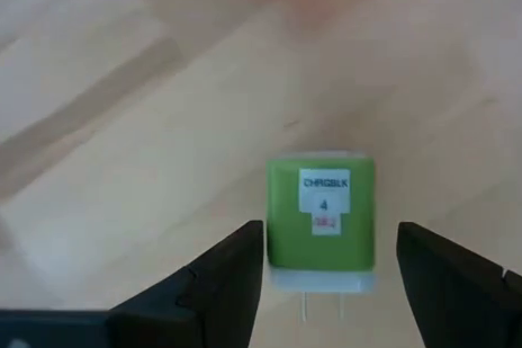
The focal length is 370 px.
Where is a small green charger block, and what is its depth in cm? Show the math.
Position in the image: (322, 181)
Edges: (320, 152), (320, 291)
Size in pixels = 291 - 152 = 139 px
Actual size: about 3.9 cm
Distance = focal length * actual size / size in pixels = 370 * 3.9 / 139 = 10.4 cm
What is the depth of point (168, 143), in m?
0.136
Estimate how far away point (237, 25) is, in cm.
12.7
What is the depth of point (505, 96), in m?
0.121
